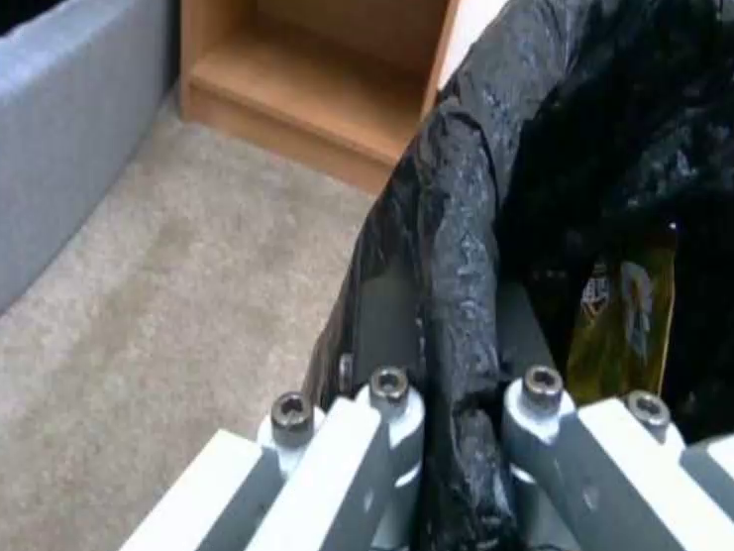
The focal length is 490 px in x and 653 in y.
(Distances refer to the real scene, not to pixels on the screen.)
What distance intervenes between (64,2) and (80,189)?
159mm

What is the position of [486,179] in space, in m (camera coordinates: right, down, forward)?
(0.029, -0.017, 0.113)

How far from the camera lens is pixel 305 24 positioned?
1.019m

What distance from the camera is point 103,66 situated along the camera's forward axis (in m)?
0.601

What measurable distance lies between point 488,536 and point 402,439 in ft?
0.064

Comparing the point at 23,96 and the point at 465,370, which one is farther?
the point at 23,96

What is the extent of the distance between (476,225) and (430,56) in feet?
3.137

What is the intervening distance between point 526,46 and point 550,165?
0.060m

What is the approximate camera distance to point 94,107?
23.58 inches

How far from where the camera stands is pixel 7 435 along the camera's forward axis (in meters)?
0.450

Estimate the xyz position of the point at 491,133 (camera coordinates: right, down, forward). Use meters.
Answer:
(0.031, -0.026, 0.117)

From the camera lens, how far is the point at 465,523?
85mm

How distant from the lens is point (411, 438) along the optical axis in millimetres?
91

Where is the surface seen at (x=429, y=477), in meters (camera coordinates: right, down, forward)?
(0.013, 0.030, 0.095)

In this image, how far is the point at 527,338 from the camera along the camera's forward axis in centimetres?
10.8

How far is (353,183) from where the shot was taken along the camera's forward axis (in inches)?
32.67

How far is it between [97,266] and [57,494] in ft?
0.739

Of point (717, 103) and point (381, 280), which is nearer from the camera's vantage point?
point (381, 280)

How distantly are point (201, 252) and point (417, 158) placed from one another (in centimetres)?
57.4

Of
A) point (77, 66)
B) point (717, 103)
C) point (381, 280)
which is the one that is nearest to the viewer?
point (381, 280)

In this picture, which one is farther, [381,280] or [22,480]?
[22,480]

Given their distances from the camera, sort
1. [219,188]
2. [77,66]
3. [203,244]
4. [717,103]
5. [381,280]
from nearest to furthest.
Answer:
1. [381,280]
2. [717,103]
3. [77,66]
4. [203,244]
5. [219,188]

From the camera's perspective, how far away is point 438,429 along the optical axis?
94 millimetres
